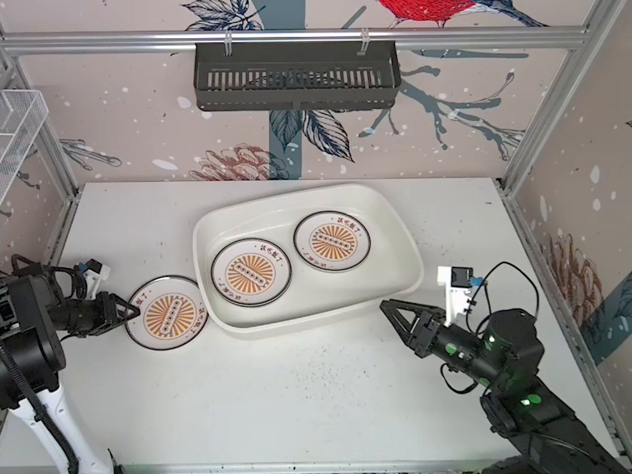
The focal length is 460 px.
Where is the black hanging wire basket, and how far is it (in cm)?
(228, 75), 95.4 cm
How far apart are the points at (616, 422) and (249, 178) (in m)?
0.963
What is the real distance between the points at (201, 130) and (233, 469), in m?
0.756
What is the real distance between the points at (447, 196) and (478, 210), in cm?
8.3
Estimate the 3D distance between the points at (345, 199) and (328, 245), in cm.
11.7
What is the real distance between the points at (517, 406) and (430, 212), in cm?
65.6
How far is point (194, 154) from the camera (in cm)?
121.5
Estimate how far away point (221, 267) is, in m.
1.040
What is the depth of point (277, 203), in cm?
107.8
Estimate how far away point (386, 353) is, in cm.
92.1
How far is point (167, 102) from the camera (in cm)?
109.2
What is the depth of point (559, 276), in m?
1.075
